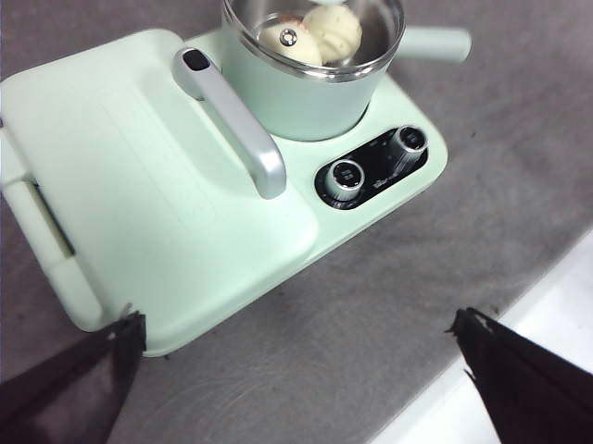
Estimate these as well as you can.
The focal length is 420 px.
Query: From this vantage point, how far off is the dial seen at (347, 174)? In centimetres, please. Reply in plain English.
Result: The dial seen at (347, 174) lies at roughly 37.4 centimetres from the camera.
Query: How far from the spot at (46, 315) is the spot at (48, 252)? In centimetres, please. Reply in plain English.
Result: Taking depth into account, the spot at (48, 252) and the spot at (46, 315) are 8.1 centimetres apart.
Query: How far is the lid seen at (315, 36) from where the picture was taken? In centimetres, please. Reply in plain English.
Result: Judging by eye, the lid seen at (315, 36) is 36.6 centimetres from the camera.
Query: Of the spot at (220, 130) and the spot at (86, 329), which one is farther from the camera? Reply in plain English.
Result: Measured from the camera, the farther of the spot at (86, 329) and the spot at (220, 130) is the spot at (220, 130).
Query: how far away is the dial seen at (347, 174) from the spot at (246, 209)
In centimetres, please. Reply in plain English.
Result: The distance separating the spot at (246, 209) and the dial seen at (347, 174) is roughly 10.3 centimetres.
